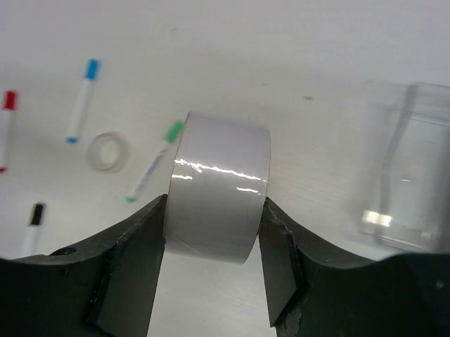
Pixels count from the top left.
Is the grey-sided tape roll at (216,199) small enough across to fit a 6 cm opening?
yes

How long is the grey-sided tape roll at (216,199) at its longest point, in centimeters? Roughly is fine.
about 8 cm

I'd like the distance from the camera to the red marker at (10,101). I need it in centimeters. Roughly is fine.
about 41 cm

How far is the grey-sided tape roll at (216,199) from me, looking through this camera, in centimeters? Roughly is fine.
about 13 cm

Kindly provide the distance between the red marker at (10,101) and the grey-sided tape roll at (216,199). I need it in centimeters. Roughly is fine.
about 44 cm

